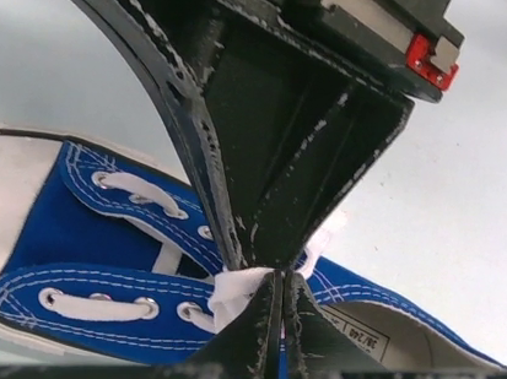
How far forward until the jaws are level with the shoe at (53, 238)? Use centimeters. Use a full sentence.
The forward offset of the shoe at (53, 238) from the gripper's fingertips along the gripper's axis is 2.8 cm.
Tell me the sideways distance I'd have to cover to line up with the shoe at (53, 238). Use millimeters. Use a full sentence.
The arm's lateral step to align the jaws with the shoe at (53, 238) is 84 mm left.
